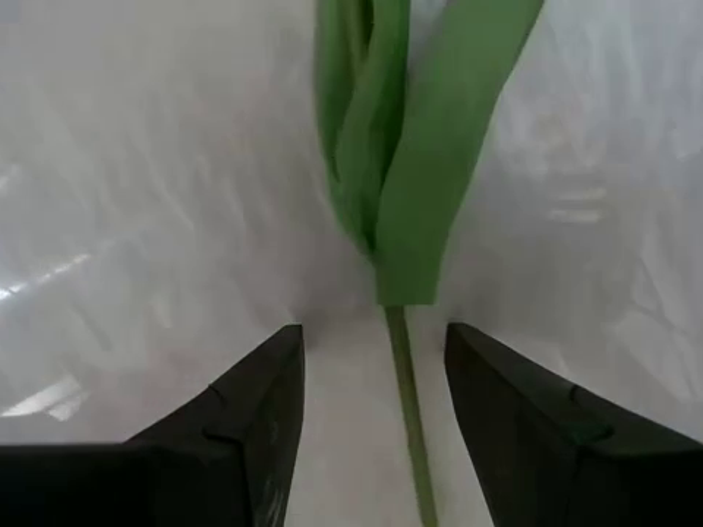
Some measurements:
Of the point at [529, 63] and the point at [123, 346], the more remote from the camera is the point at [123, 346].
In camera coordinates, the point at [459, 321] has a depth of eleven centimetres.
Looking through the camera, the point at [93, 407] is about thirteen centimetres away.
From the point at [227, 87] to the point at [123, 346] it is seven centimetres.
The distance from the point at [91, 309] to the point at [85, 245] is two centimetres.
Measured point to point, the point at [529, 63] and the point at [93, 407] are fourteen centimetres apart.
